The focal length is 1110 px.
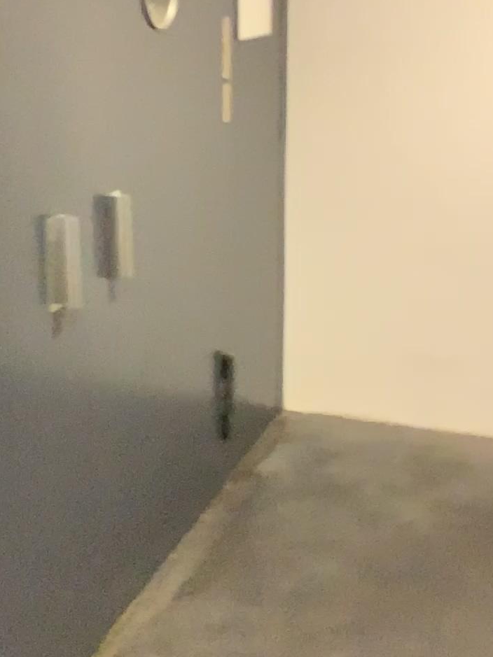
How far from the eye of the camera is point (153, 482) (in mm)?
2978

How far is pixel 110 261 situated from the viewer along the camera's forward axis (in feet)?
8.38

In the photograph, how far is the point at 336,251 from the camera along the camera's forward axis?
3.90m

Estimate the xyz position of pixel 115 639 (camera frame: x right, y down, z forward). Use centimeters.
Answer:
(-32, 76, 274)

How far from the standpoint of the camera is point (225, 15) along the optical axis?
318 centimetres

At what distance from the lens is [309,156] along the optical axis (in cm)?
379

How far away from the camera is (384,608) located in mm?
2898

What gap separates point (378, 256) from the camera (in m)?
3.87

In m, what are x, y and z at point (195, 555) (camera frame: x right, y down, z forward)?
(-0.15, 0.63, 3.12)

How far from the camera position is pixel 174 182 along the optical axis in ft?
9.58

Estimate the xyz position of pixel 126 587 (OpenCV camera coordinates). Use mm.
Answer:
(-308, 661, 2866)

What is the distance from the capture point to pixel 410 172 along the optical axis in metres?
3.75
